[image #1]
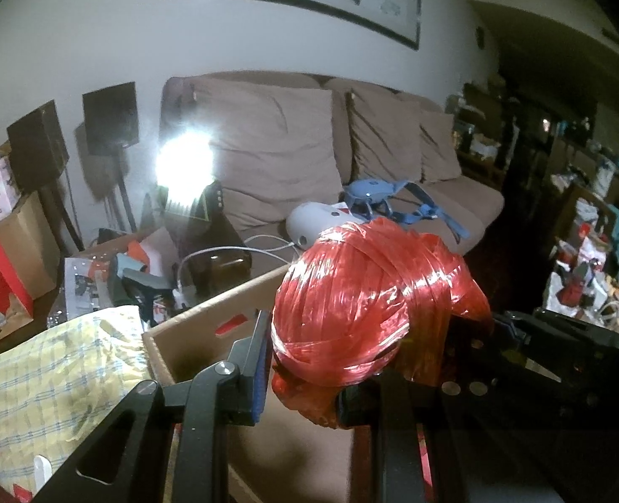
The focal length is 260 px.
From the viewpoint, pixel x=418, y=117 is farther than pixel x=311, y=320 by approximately 47.2 inches.
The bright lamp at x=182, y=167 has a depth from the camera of 18.4 inches.
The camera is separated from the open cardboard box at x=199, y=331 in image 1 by 11.3 inches.
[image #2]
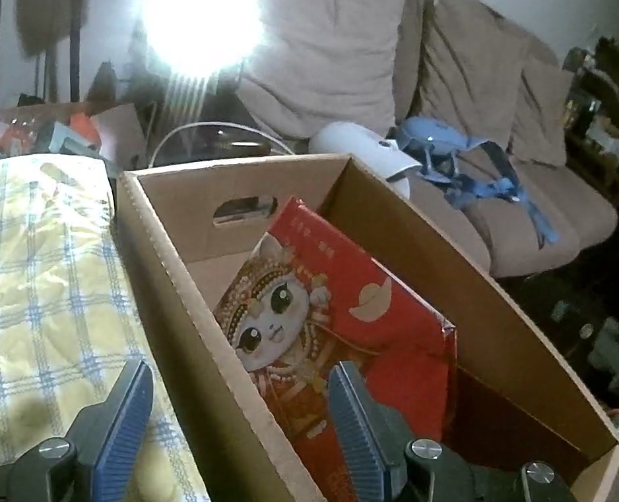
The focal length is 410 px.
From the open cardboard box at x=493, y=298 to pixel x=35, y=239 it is 14.1 inches.
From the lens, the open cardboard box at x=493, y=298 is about 12.4 inches away.
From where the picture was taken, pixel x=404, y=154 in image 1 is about 48.2 inches away.
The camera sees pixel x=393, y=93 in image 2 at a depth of 45.0 inches.
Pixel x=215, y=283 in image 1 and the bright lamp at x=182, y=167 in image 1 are 10.1 inches apart.
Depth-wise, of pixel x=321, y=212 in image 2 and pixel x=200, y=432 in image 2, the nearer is pixel x=200, y=432 in image 2.
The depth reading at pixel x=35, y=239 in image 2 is 9.5 inches.
